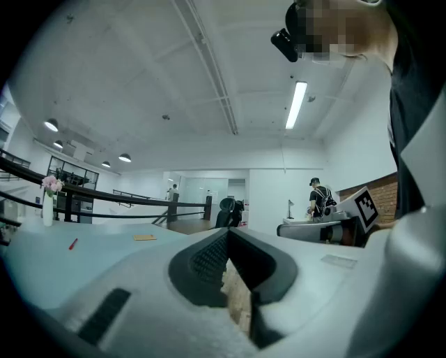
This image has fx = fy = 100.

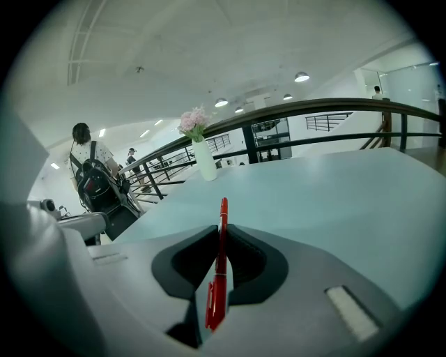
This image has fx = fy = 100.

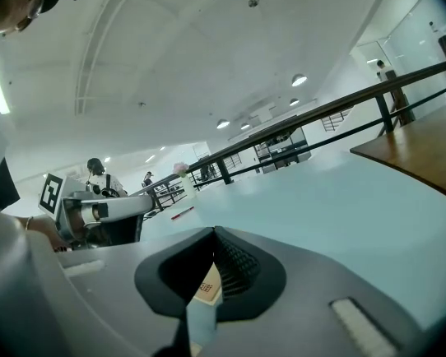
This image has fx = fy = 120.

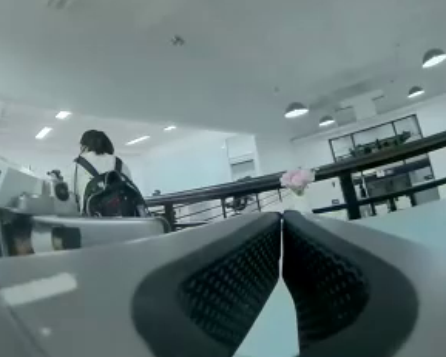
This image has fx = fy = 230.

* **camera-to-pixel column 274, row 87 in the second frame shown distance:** 4.69 m
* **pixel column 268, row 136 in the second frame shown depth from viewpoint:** 7.61 m
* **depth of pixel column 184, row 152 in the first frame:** 3.98 m
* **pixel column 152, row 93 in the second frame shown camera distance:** 2.42 m
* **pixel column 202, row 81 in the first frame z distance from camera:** 1.96 m
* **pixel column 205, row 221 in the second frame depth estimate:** 0.29 m
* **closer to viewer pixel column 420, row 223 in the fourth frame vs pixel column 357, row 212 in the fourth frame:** pixel column 420, row 223 in the fourth frame
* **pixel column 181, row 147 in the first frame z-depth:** 4.05 m
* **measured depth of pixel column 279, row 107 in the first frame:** 2.35 m
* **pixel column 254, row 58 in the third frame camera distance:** 2.82 m
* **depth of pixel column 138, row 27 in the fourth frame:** 3.08 m
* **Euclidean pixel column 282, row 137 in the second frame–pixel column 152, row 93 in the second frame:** 8.23 m
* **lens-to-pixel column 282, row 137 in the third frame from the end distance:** 7.21 m
